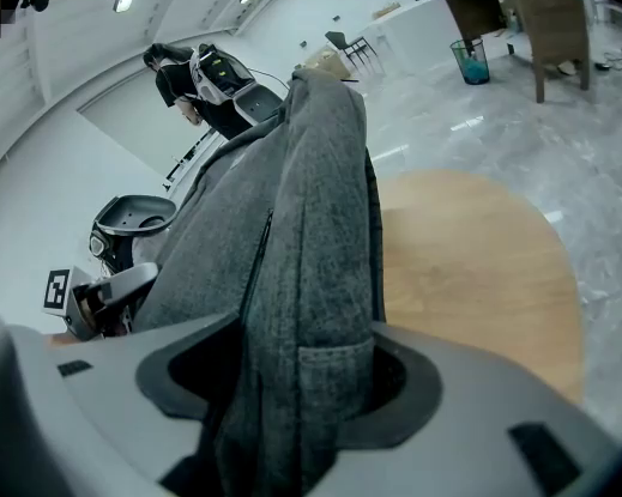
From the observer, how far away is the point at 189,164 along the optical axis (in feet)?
4.921

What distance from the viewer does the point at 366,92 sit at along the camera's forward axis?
4.730ft

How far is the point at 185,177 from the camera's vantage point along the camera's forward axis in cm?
142.4

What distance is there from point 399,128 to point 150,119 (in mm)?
2903

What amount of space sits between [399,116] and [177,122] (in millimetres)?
2780

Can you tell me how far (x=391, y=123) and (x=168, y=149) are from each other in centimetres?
257.0

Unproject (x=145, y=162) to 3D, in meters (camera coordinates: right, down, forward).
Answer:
(-1.985, -1.017, 1.515)

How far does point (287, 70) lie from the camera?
325.0cm

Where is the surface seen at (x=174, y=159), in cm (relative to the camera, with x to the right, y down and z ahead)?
(-178.3, -115.0, 181.8)

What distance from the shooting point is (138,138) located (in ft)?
4.630

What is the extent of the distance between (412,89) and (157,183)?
2663 mm

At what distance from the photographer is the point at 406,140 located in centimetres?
85.4

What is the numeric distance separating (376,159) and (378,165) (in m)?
0.056

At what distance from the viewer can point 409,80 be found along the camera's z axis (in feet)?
3.551

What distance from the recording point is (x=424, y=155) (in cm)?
74.6

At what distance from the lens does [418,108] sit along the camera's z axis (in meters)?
0.889

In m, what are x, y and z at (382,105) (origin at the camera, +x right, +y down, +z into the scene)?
(0.596, -1.096, 1.145)
